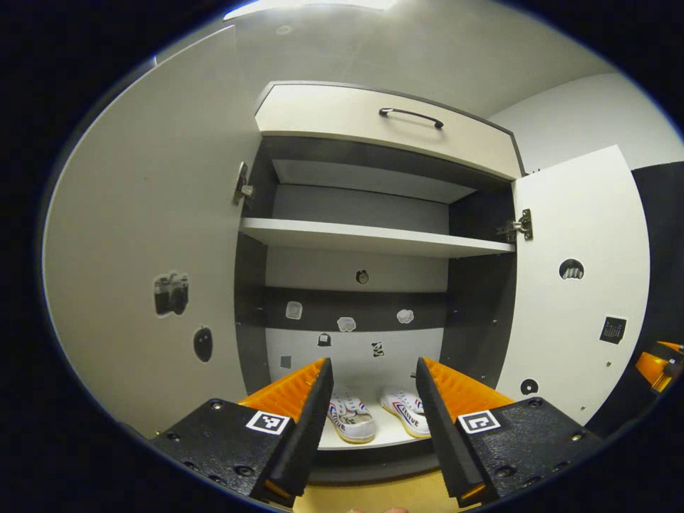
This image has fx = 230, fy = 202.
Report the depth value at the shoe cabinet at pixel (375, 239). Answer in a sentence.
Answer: In this image, the depth of the shoe cabinet at pixel (375, 239) is roughly 32.9 centimetres.
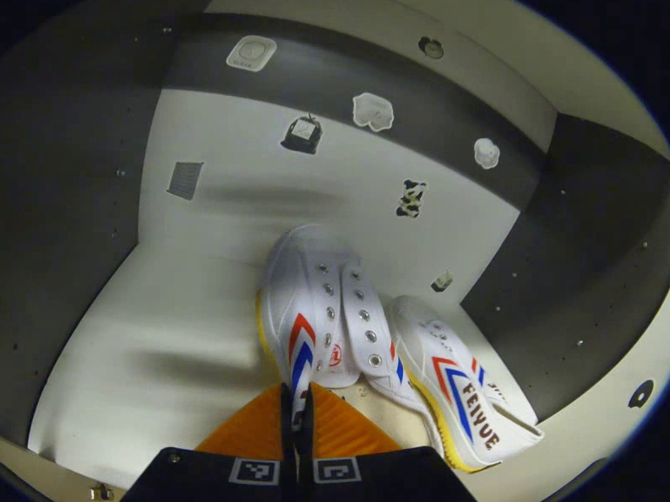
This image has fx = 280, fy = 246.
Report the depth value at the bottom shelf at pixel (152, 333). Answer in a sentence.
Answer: In this image, the depth of the bottom shelf at pixel (152, 333) is roughly 16.1 centimetres.
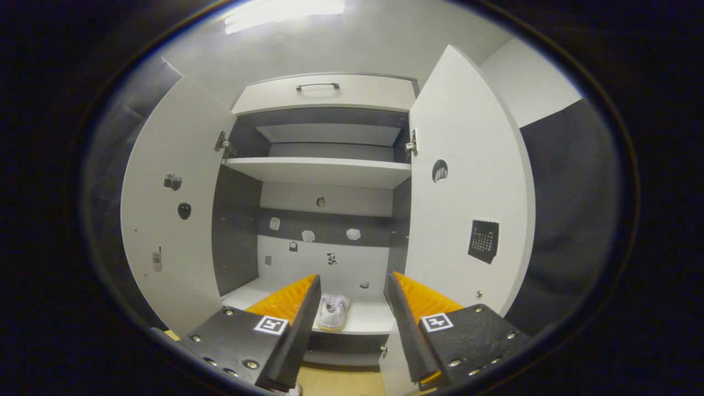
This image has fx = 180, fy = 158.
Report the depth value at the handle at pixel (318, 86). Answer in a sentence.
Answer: In this image, the depth of the handle at pixel (318, 86) is roughly 36.7 centimetres.
